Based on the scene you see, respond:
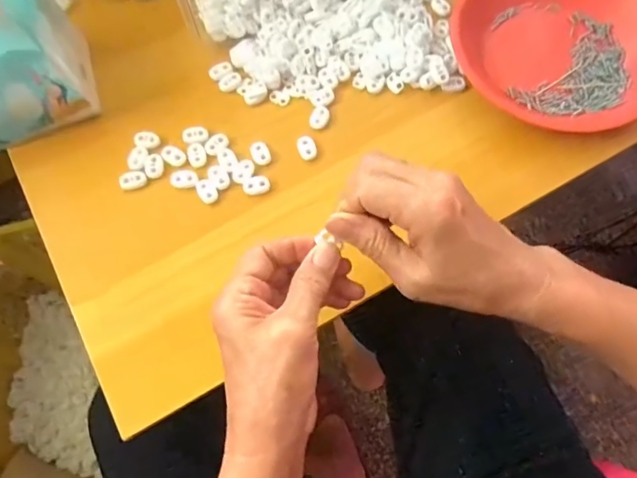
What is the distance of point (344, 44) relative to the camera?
17.15 inches

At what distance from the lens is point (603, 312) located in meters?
0.267

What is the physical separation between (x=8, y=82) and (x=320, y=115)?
0.255 m

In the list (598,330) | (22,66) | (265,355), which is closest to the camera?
(265,355)

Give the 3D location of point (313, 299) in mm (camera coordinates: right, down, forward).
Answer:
(-3, 35, 268)

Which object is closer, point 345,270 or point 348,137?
point 345,270

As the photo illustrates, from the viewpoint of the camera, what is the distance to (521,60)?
1.457 feet

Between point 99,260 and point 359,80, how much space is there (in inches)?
10.94

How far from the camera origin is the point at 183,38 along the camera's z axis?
44.6 centimetres

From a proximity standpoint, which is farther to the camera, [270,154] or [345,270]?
[270,154]

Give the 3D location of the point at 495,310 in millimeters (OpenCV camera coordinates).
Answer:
(107, 43, 278)

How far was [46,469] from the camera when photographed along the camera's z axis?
2.357 ft

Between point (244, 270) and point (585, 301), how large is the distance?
0.200 metres

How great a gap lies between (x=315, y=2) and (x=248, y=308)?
0.326 meters

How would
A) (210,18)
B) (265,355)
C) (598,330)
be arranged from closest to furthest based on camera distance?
(265,355)
(598,330)
(210,18)

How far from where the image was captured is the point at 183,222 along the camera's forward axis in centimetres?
39.0

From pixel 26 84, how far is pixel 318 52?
251mm

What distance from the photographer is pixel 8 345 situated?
0.861 m

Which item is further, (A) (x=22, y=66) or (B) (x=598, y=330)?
(A) (x=22, y=66)

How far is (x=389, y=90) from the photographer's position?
431 millimetres

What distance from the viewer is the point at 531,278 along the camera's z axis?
0.265 m

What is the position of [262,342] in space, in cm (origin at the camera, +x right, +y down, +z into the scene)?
(-3.1, 5.6, 25.1)

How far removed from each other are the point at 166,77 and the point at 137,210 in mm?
136
